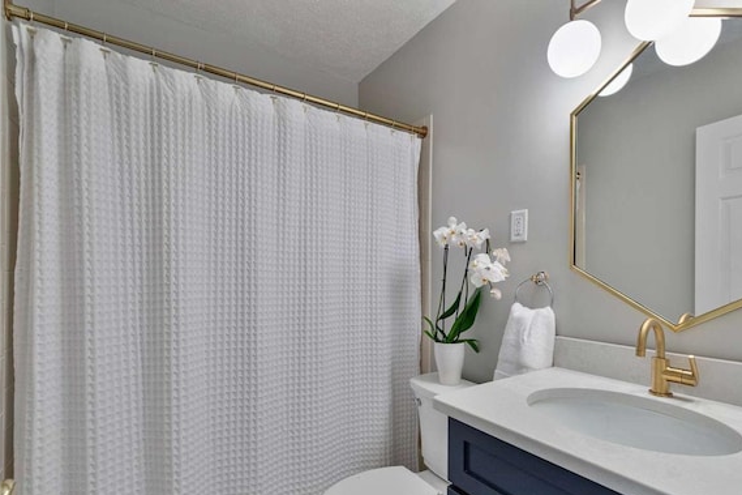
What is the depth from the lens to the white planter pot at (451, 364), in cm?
146.5
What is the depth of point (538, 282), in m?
1.31
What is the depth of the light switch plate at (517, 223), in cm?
139.5
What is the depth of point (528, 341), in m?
1.25
